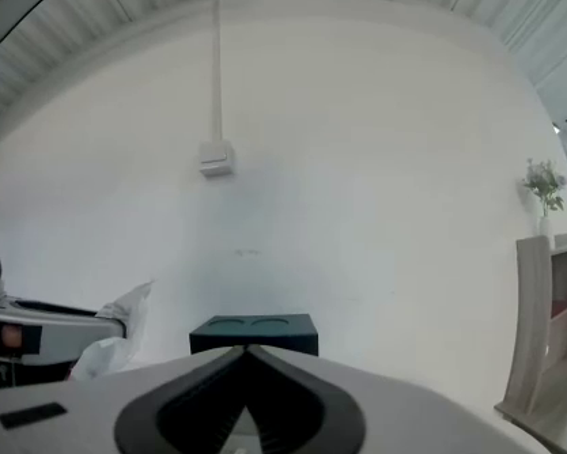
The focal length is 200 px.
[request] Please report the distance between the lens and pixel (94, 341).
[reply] 9.4 cm
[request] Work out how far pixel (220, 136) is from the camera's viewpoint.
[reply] 56.8 cm
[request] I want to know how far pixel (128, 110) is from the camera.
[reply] 60.2 cm
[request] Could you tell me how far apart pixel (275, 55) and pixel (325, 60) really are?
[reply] 18.0 cm
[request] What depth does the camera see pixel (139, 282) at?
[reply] 49.1 cm
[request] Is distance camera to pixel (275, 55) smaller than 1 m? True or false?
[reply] True
